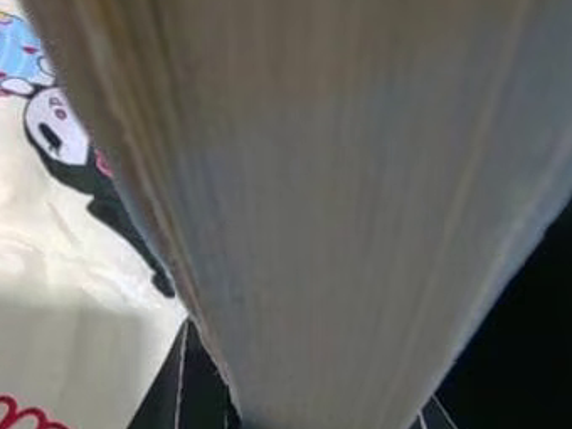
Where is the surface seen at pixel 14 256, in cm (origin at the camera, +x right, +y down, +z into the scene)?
(-13.7, 2.1, 33.6)

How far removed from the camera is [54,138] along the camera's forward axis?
1.377 ft

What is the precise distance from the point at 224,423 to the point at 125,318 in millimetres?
285

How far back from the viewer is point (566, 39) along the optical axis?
4.6 cm

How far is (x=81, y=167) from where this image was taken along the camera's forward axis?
16.29 inches

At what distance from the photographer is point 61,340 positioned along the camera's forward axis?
1.029 feet

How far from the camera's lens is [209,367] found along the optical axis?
0.081 m

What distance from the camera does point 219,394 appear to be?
0.250 ft

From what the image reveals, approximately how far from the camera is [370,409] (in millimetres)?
61

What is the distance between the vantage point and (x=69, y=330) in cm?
32.0

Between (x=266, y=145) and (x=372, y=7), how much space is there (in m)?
0.012

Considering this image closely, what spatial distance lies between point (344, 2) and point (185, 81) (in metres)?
0.012

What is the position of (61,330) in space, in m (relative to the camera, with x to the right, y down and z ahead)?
(-0.107, 0.055, 0.318)

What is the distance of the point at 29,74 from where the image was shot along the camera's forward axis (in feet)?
1.492

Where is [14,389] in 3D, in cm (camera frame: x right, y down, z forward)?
(-11.5, 7.4, 28.0)
